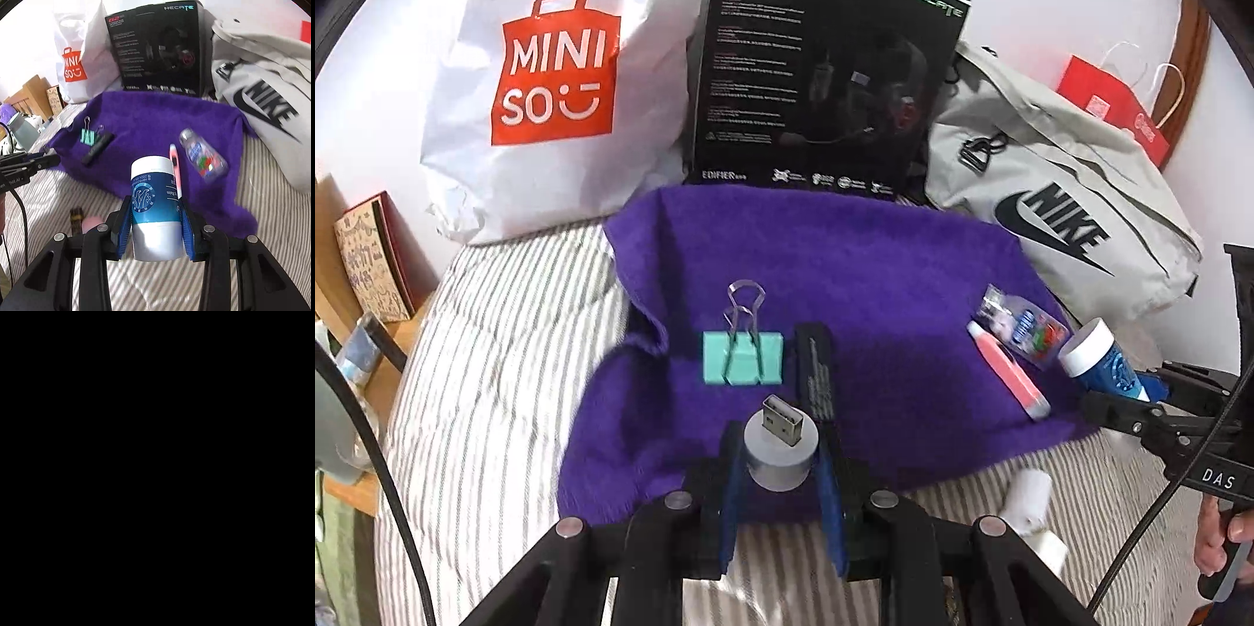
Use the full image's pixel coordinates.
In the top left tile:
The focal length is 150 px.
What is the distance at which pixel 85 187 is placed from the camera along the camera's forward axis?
0.223m

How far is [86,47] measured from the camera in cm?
24.5

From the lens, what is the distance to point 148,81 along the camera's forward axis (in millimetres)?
339

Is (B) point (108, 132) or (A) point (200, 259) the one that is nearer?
(A) point (200, 259)

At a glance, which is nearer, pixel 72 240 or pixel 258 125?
pixel 72 240

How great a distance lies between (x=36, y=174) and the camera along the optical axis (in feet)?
0.863

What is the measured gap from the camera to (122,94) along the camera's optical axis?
319mm

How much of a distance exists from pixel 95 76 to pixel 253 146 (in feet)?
1.283

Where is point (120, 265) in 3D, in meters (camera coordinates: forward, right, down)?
(0.143, -0.045, 0.138)

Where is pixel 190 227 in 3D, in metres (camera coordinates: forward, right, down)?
(0.075, 0.020, 0.041)

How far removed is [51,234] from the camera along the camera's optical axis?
174 mm

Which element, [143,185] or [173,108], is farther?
[173,108]

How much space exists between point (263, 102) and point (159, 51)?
22.9cm

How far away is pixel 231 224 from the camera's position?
126 mm

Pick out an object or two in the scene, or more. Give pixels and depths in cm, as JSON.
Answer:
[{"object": "dark tube", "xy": [76, 220], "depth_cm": 17.9}, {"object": "blue-and-white balm jar", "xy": [154, 199], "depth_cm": 9.2}]

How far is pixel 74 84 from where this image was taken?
12.97 inches

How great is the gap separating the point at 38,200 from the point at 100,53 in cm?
35.9
